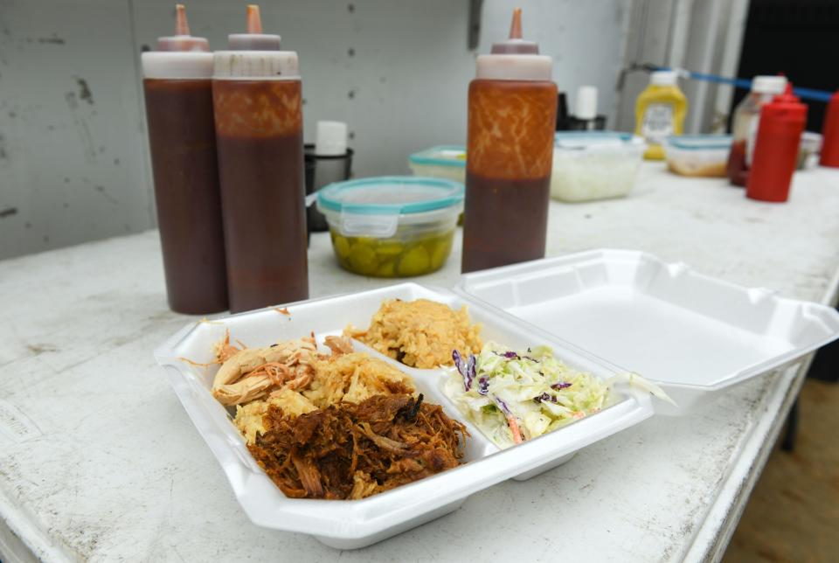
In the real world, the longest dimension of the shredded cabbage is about 130 millimetres.
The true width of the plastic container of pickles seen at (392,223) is 111 millimetres.
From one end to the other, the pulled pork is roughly 111 millimetres.
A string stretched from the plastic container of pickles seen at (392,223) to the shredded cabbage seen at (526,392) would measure 275 millimetres.
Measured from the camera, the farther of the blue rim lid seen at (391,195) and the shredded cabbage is the blue rim lid.
